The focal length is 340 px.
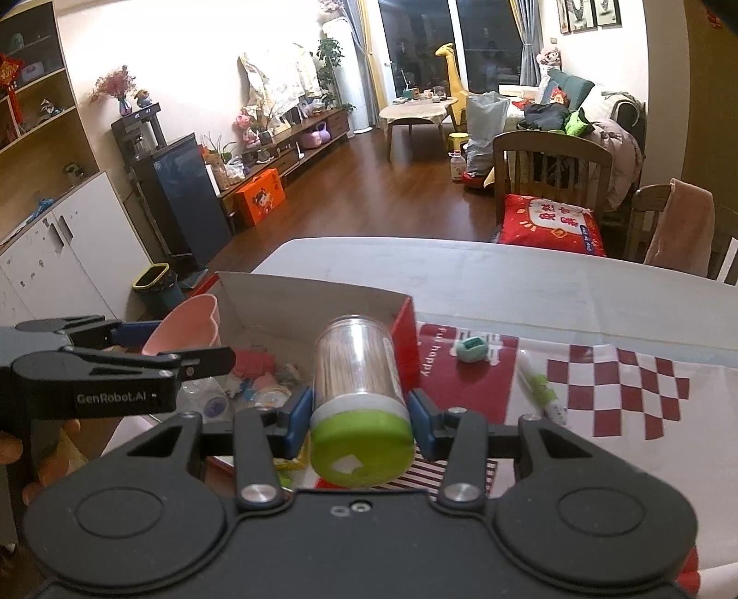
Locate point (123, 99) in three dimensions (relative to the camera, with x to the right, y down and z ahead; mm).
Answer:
(-1580, -1432, 1522)

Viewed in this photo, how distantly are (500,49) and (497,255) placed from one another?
14.873 feet

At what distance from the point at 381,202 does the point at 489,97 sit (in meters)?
1.15

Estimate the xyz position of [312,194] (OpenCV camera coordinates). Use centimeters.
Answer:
(-43.4, -104.7, 283.7)

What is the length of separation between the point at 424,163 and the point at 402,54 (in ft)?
7.46

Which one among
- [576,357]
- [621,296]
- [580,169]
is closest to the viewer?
[576,357]

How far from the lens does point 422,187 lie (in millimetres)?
2571

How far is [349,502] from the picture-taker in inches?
2.19

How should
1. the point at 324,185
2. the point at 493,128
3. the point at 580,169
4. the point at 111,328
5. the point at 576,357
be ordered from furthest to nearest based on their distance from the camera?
the point at 324,185 > the point at 493,128 > the point at 580,169 > the point at 576,357 > the point at 111,328

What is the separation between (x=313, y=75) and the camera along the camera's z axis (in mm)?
3401

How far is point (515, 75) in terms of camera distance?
11.064ft

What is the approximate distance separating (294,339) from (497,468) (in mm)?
307

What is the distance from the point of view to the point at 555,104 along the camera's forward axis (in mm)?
1741

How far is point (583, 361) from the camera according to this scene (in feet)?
1.13

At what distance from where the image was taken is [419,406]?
11.5cm

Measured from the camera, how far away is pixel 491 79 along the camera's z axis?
355.4 centimetres

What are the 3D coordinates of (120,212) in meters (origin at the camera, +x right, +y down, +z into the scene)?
(-1.399, -0.595, 1.565)

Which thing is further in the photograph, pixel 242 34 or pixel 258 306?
pixel 242 34

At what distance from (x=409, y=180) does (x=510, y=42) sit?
9.196 ft

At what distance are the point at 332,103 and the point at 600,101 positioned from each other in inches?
132.48

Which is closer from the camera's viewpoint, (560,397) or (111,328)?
(111,328)

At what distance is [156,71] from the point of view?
1.73 meters

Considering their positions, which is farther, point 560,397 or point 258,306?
point 258,306
